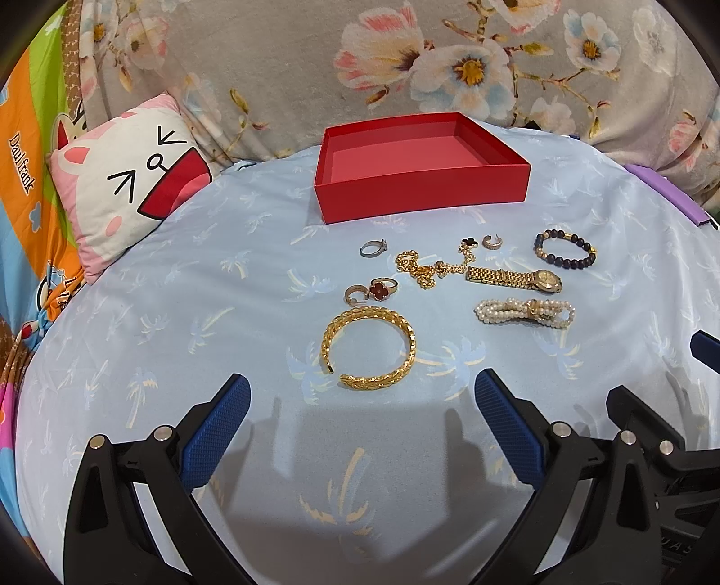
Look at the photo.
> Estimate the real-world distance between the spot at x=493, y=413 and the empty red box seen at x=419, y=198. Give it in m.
about 0.237 m
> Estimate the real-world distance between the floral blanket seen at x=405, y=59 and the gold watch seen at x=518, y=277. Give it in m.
about 0.477 m
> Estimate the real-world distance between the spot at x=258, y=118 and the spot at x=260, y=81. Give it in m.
about 0.089 m
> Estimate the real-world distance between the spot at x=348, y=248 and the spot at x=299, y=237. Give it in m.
about 0.064 m
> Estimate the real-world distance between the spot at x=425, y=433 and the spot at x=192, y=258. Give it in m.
about 0.322 m
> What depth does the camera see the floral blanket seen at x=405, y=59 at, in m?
about 0.385 m
